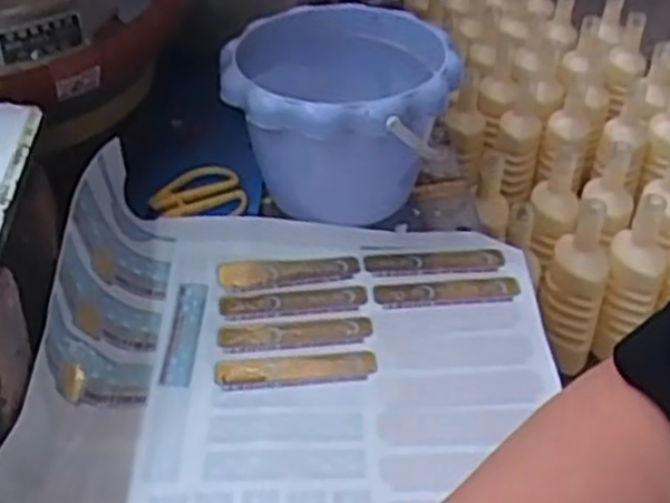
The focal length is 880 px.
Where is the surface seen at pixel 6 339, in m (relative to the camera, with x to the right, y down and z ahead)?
(-0.151, 0.041, 0.405)

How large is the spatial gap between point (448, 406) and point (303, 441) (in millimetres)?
84

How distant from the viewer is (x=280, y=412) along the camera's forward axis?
49.3cm

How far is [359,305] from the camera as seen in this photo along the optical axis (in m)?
0.558

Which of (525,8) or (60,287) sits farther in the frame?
(525,8)

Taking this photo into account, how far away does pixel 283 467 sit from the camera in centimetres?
46.2

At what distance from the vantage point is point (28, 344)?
1.413ft

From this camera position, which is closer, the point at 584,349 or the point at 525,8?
the point at 584,349

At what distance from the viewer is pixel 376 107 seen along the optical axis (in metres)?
0.521

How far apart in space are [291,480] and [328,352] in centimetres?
9.3

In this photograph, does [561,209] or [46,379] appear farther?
[561,209]

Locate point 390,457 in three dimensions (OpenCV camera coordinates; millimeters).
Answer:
(29, 108, 463)

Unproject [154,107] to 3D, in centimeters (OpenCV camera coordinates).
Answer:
(-13.8, -11.0, 66.8)

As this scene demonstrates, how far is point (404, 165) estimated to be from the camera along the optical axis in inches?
22.63

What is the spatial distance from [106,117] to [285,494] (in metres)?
0.298

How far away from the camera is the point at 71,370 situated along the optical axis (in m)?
0.485

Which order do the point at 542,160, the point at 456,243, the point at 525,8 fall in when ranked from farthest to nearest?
the point at 525,8
the point at 542,160
the point at 456,243

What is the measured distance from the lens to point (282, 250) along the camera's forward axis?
0.593 m

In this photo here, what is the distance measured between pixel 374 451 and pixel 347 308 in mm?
114

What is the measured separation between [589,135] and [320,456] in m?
1.204

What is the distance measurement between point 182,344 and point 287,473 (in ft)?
0.378

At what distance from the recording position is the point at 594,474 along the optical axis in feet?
0.998

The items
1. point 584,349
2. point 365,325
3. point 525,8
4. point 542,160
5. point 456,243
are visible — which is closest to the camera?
point 365,325
